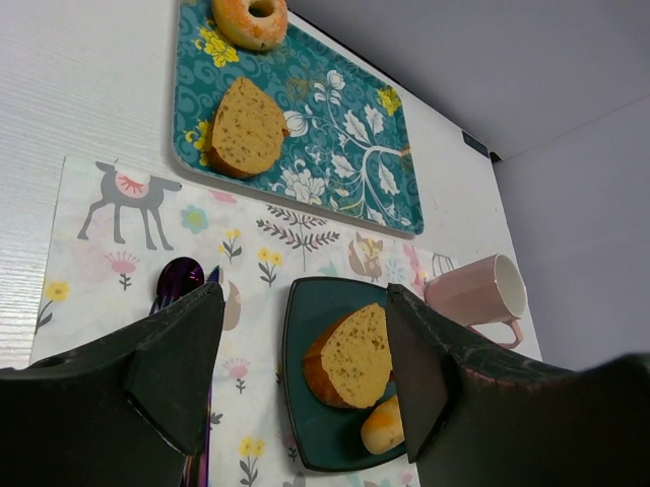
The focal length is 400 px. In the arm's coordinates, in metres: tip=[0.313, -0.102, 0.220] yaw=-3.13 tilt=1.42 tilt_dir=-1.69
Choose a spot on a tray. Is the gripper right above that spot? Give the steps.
Tray: pixel (346, 162)
Where the gripper would land: (123, 369)
Offset right in the image ≈ 0.215 m
Offset up in the image ≈ 0.295 m
Image right, in the arm's axes = (cos(yaw), sin(yaw)) = (cos(-3.13), sin(-3.13)) = (-1.000, -0.012)
Image up, in the arm's axes = (-sin(yaw), cos(yaw)) = (0.012, -1.000)
Move = offset right × image right + offset up × image up = 0.215 × (-1.000, -0.012) + 0.295 × (0.012, -1.000) = (-0.211, -0.298) m
New position = tip + move = (0.313, -0.102) + (-0.211, -0.298) = (0.102, -0.400) m
Length of the move = √((-0.211)² + (-0.298)²) = 0.365 m
Lined up (within 0.02 m)? 0.365 ≥ 0.02, so no
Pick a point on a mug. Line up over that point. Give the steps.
Mug: pixel (483, 291)
Where the gripper would land: (123, 369)
Offset right in the image ≈ 0.359 m
Offset up in the image ≈ 0.124 m
Image right, in the arm's axes = (cos(yaw), sin(yaw)) = (cos(-3.13), sin(-3.13)) = (-1.000, -0.012)
Image up, in the arm's axes = (-sin(yaw), cos(yaw)) = (0.012, -1.000)
Move = offset right × image right + offset up × image up = 0.359 × (-1.000, -0.012) + 0.124 × (0.012, -1.000) = (-0.358, -0.128) m
New position = tip + move = (0.313, -0.102) + (-0.358, -0.128) = (-0.045, -0.230) m
Length of the move = √((-0.358)² + (-0.128)²) = 0.380 m
Lined up already (within 0.02 m)? 0.380 ≥ 0.02, so no
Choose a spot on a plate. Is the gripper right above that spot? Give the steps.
Plate: pixel (326, 431)
Where the gripper would land: (123, 369)
Offset right in the image ≈ 0.182 m
Offset up in the image ≈ -0.034 m
Image right, in the arm's axes = (cos(yaw), sin(yaw)) = (cos(-3.13), sin(-3.13)) = (-1.000, -0.012)
Image up, in the arm's axes = (-sin(yaw), cos(yaw)) = (0.012, -1.000)
Move = offset right × image right + offset up × image up = 0.182 × (-1.000, -0.012) + (-0.034) × (0.012, -1.000) = (-0.182, 0.032) m
New position = tip + move = (0.313, -0.102) + (-0.182, 0.032) = (0.131, -0.070) m
Length of the move = √((-0.182)² + 0.032²) = 0.185 m
Lined up (within 0.02 m)? 0.185 ≥ 0.02, so no
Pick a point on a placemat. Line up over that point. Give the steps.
Placemat: pixel (125, 220)
Where the gripper would land: (123, 369)
Offset right in the image ≈ -0.026 m
Offset up in the image ≈ 0.113 m
Image right, in the arm's axes = (cos(yaw), sin(yaw)) = (cos(-3.13), sin(-3.13)) = (-1.000, -0.012)
Image up, in the arm's axes = (-sin(yaw), cos(yaw)) = (0.012, -1.000)
Move = offset right × image right + offset up × image up = -0.026 × (-1.000, -0.012) + 0.113 × (0.012, -1.000) = (0.027, -0.113) m
New position = tip + move = (0.313, -0.102) + (0.027, -0.113) = (0.340, -0.215) m
Length of the move = √(0.027² + (-0.113)²) = 0.116 m
Lined up already (within 0.02 m)? 0.116 ≥ 0.02, so no
